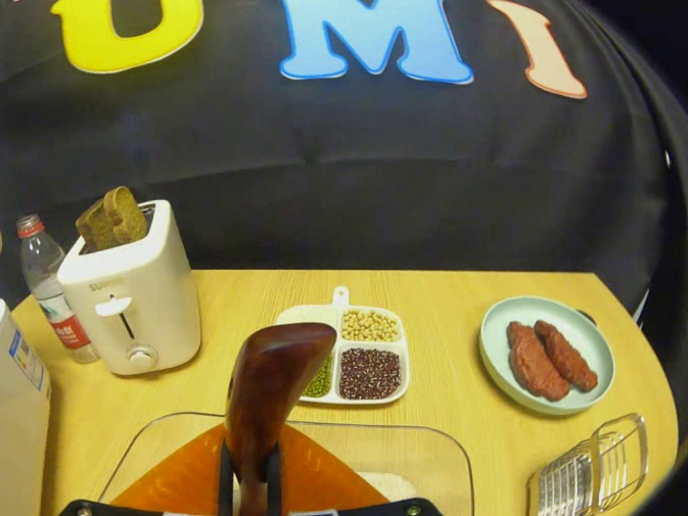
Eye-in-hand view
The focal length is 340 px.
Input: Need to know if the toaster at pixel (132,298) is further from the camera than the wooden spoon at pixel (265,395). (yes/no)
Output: yes
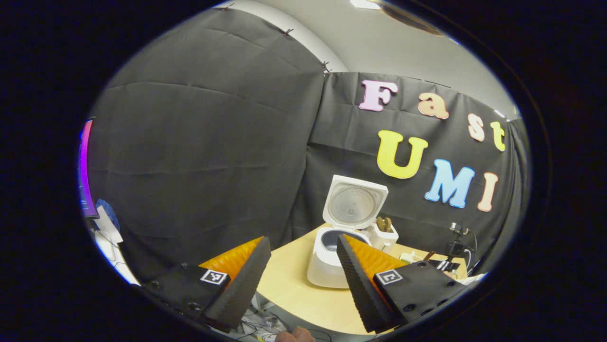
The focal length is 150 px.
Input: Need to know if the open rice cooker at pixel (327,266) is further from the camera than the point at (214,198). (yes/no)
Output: no
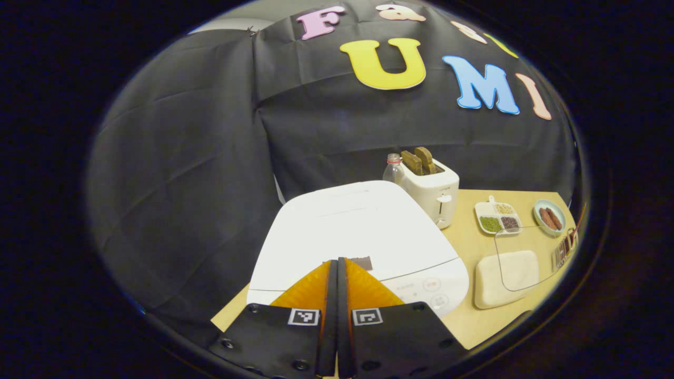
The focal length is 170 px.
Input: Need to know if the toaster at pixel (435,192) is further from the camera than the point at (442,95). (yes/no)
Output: no
